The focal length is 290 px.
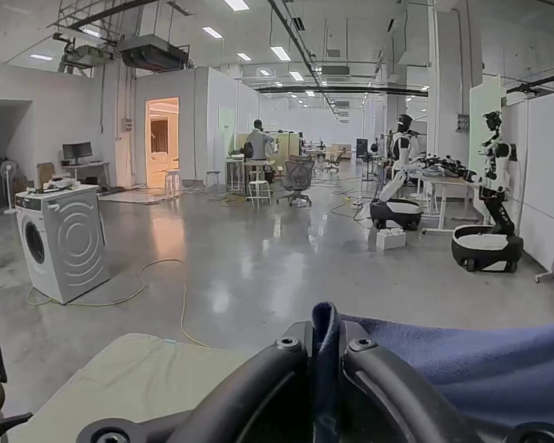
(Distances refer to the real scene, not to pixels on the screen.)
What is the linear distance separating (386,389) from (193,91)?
741.2cm

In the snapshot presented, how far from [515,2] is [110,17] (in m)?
9.741

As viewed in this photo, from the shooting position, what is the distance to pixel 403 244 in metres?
3.153

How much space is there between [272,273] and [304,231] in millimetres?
1339

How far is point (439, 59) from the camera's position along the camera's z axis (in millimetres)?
4569

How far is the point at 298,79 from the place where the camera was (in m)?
7.096

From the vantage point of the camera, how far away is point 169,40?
5899 mm

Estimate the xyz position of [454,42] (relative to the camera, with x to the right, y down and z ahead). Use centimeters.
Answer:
(345.5, -359.2, 435.6)

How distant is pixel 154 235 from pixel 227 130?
13.812 ft

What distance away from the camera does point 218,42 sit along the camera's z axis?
6.817m

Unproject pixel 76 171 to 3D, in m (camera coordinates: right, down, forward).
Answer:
(-4.827, -1.058, 5.994)

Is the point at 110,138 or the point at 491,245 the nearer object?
the point at 491,245

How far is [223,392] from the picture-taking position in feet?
0.230

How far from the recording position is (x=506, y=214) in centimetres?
221.7

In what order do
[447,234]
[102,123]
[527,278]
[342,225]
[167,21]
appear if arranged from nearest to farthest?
[527,278]
[447,234]
[342,225]
[167,21]
[102,123]

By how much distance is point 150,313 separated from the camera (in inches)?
79.56

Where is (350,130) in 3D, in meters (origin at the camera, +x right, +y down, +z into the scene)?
(1.745, -2.194, 6.650)

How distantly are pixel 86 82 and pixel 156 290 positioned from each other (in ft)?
21.540

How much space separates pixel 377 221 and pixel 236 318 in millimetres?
2469

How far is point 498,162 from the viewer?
2.016m

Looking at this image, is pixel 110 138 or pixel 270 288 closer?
pixel 270 288

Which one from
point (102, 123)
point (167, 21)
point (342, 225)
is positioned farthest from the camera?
point (102, 123)
